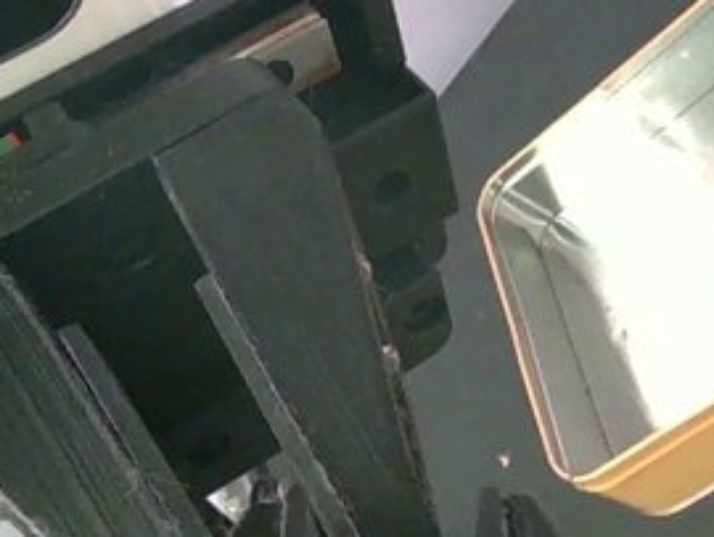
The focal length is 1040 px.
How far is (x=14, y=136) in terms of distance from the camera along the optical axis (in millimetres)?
134

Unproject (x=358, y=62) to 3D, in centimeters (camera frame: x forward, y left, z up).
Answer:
(15.2, 0.0, 3.1)

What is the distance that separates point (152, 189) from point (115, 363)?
0.029 metres

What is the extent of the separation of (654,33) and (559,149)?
0.103 meters

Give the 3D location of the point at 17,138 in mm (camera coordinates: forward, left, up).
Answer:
(135, 45, 17)

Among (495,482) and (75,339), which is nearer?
(75,339)

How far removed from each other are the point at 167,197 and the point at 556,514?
424 millimetres

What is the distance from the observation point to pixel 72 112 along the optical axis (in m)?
0.138

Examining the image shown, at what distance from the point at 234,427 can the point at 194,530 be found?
5.5 cm

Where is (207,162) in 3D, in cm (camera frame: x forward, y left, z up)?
(12.0, 1.7, 1.2)

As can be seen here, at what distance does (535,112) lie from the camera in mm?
631

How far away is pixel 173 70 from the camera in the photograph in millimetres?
143

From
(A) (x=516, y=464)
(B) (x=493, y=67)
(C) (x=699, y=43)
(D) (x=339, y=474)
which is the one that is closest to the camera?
(D) (x=339, y=474)

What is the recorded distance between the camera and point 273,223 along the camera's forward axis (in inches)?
4.59

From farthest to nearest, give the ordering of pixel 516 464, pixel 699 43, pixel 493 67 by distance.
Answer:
pixel 493 67 → pixel 516 464 → pixel 699 43

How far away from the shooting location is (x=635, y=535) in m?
0.468

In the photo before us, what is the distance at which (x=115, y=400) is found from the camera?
0.359 ft

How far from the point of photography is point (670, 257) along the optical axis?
506 millimetres

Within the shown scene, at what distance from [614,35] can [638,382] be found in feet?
0.716

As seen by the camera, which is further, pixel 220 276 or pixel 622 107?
pixel 622 107

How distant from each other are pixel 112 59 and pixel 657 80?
41.5cm

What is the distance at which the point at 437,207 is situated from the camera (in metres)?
0.168
